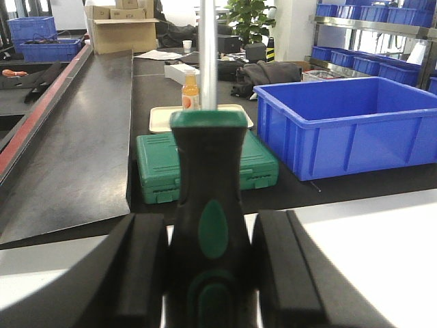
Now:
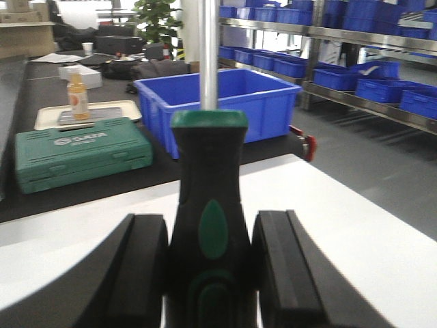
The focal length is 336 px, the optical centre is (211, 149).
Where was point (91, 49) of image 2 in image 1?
[190, 47]
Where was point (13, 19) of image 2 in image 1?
[122, 15]
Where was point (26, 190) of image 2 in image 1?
[150, 200]
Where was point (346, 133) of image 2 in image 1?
out of view
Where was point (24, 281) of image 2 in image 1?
hidden
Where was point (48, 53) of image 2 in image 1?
[150, 50]
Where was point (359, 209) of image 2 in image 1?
out of view
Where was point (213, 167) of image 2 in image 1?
moved
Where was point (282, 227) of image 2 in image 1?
on the gripper
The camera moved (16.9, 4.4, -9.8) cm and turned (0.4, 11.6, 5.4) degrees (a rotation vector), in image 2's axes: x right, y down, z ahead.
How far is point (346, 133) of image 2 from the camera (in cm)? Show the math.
Match in image 1: out of view, so can't triangulate
Depth ≈ 304.8 cm
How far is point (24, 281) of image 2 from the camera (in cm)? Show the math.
Match in image 1: hidden, so can't triangulate
Depth ≈ 63.6 cm
